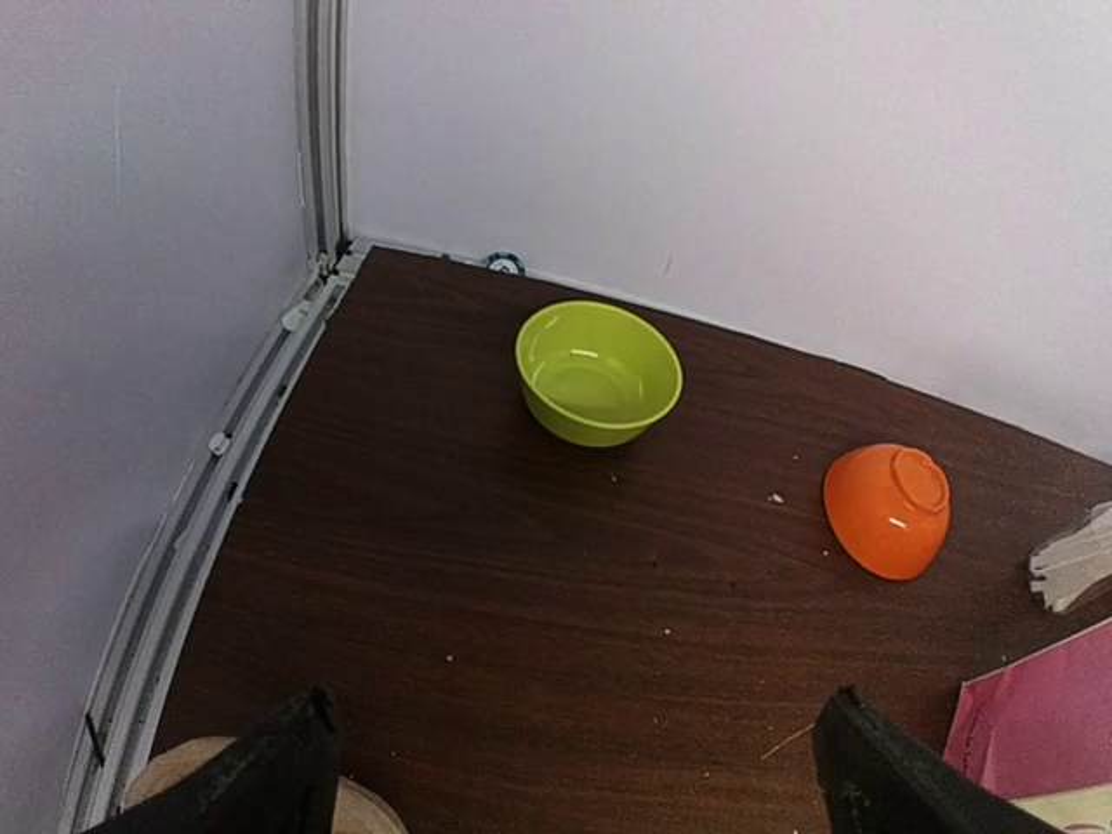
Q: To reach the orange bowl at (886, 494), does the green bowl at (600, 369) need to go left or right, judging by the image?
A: right
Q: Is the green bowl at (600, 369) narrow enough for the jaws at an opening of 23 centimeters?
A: Yes
